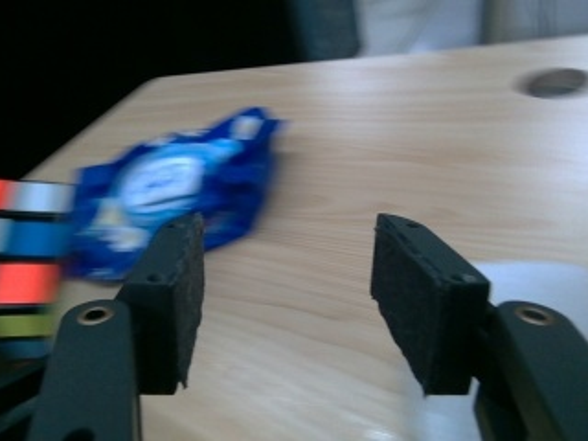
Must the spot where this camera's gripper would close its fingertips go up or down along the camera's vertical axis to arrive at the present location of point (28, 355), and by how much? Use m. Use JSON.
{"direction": "down", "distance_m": 0.034}

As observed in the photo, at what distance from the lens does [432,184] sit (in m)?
0.287

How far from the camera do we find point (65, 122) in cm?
105.2

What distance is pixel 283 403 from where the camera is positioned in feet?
0.649

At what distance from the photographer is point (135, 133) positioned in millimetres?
499

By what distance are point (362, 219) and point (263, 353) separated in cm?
11.4

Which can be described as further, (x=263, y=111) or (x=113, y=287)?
(x=263, y=111)

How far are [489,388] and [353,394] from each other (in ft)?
0.443

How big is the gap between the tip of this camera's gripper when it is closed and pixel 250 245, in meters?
0.179

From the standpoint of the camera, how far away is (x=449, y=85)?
0.379 m

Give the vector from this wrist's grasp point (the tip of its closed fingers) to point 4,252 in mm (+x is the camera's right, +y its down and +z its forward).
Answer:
(-94, 4, 11)

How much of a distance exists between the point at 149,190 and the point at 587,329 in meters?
0.292

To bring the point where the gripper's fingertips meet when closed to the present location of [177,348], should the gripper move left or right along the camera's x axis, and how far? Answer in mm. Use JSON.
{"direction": "left", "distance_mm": 20}

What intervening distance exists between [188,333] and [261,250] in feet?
0.654

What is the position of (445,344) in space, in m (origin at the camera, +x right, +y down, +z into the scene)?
(0.027, 0.022, 0.073)

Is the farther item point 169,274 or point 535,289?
point 535,289

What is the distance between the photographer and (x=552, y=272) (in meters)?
0.217

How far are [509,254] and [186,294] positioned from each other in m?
0.205

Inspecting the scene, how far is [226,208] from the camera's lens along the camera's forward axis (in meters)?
0.286

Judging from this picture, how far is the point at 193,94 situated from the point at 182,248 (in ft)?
1.653

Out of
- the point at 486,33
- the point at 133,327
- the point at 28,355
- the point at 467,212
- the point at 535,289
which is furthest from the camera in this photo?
the point at 486,33

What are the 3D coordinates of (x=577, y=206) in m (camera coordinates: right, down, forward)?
(0.161, -0.008, 0.243)

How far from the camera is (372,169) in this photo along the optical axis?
0.316m

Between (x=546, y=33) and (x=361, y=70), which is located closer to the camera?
(x=361, y=70)

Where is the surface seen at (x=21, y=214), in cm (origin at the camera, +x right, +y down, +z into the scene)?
(-9.9, -0.2, 13.6)

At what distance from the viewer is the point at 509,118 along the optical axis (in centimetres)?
32.0

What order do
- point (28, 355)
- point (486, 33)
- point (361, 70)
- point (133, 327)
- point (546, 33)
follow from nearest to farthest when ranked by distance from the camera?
point (133, 327) < point (28, 355) < point (361, 70) < point (546, 33) < point (486, 33)
